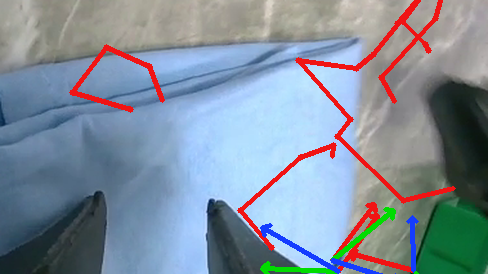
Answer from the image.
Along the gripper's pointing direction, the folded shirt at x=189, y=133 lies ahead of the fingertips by 4 centimeters.
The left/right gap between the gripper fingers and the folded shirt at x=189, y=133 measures 1 centimeter to the right.
